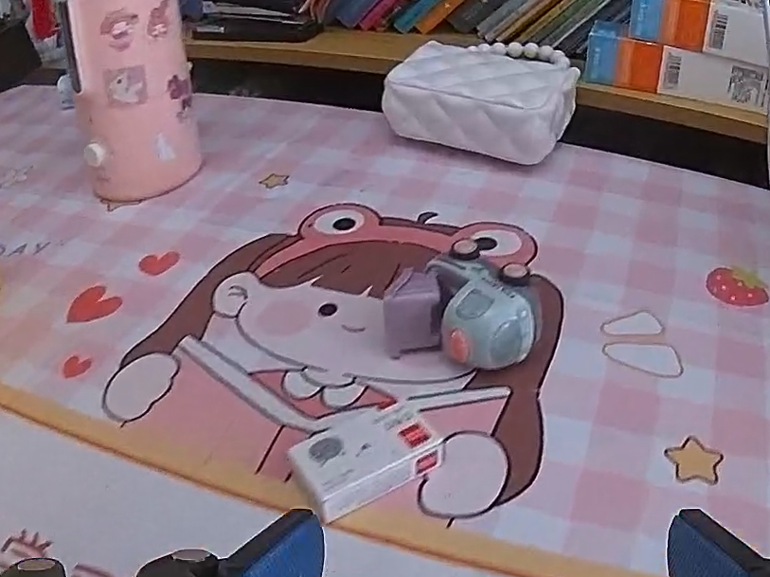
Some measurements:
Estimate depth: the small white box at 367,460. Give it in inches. 10.4 in
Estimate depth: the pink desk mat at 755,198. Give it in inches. 18.6 in
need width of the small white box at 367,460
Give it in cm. 3.5 cm
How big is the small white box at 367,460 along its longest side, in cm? 5.4 cm
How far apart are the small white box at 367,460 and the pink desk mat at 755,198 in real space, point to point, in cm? 34.8 cm
